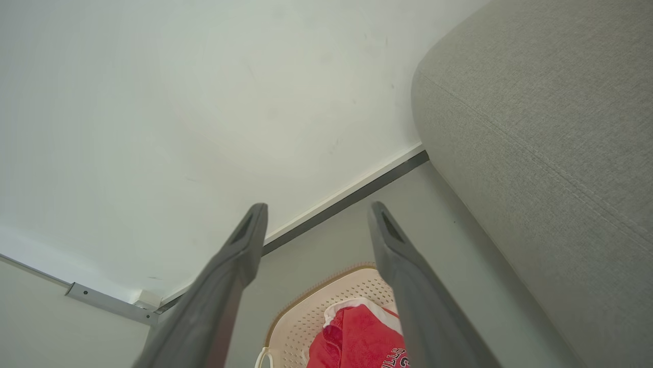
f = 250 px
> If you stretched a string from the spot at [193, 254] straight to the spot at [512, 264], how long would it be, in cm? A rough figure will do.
93
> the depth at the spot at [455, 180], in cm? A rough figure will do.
43
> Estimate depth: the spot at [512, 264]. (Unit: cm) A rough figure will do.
34
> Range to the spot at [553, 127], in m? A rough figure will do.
0.22
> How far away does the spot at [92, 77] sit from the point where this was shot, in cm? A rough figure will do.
52
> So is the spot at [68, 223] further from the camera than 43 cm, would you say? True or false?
true
